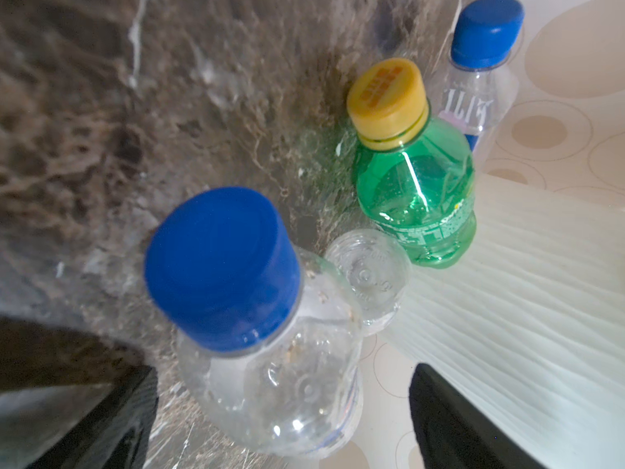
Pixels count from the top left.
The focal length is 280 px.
1. Calling sorted(objects, key=lambda o: o.y) on pixel coordinates with y pointing down, which is last, the blue cap at [492, 18] or the yellow cap at [387, 99]?
The yellow cap.
2. Is the blue cap at [492, 18]'s pixel x-coordinate less than half the image width?
No.
3. Suppose a haze effect is added that grows stronger toward the top of the picture; which of the blue cap at [492, 18] or the yellow cap at [387, 99] looks hazier?
The blue cap.
